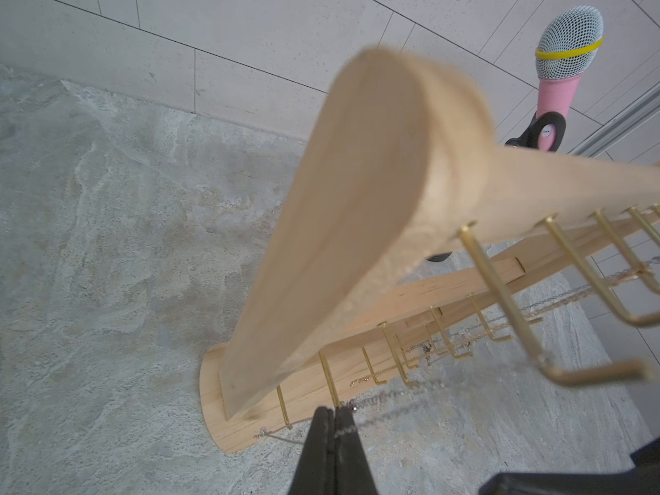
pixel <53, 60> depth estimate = 34.6 centimeters
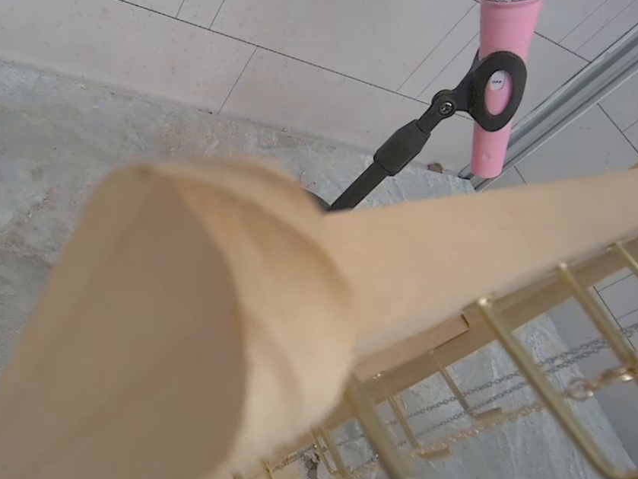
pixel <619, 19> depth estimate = 68.8 centimeters
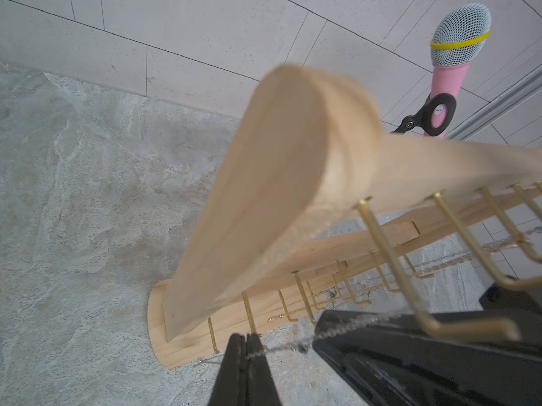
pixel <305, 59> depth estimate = 43.1 centimeters
